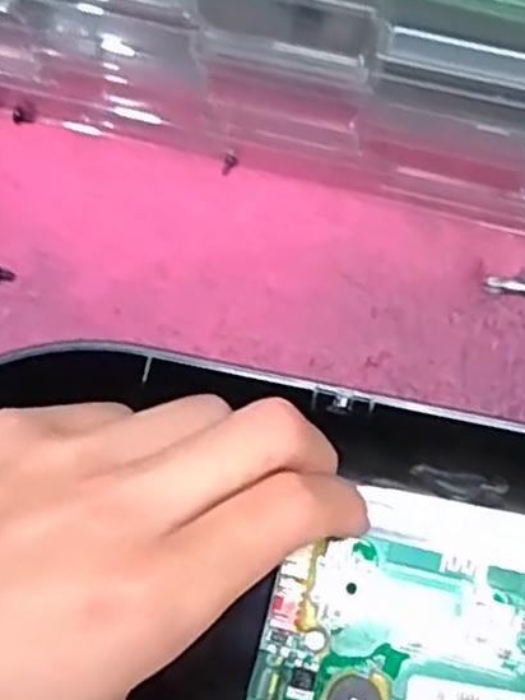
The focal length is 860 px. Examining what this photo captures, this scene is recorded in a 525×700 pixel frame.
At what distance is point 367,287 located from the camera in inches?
10.67

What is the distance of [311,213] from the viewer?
279mm

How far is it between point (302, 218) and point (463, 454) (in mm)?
91

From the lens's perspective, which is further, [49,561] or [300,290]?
[300,290]

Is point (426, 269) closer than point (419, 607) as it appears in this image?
No

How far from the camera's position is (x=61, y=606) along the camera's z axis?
0.180 m

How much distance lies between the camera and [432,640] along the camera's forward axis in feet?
0.750

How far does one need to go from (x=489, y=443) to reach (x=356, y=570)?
60 millimetres

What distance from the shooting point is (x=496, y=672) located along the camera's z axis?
225 mm

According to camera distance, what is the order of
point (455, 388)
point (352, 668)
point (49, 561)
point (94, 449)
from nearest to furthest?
1. point (49, 561)
2. point (94, 449)
3. point (352, 668)
4. point (455, 388)

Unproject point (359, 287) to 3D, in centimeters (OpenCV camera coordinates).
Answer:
(3.1, -1.9, 27.1)

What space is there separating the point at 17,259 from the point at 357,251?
10.8 centimetres

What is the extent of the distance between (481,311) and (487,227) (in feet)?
0.091

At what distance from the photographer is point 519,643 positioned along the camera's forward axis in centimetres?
22.7

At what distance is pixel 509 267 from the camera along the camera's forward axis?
0.893 feet

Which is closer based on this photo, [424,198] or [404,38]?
[404,38]

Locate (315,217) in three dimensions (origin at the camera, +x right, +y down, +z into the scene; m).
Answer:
(0.017, -0.042, 0.279)

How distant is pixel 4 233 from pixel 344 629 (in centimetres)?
16.2

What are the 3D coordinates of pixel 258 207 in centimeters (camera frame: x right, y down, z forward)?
(-0.1, -4.6, 28.2)

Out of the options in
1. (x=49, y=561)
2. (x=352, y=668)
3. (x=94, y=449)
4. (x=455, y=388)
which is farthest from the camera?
(x=455, y=388)

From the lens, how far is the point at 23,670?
0.573ft

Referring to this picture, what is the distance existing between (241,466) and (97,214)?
4.50 inches

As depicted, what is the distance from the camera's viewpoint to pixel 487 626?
0.229m
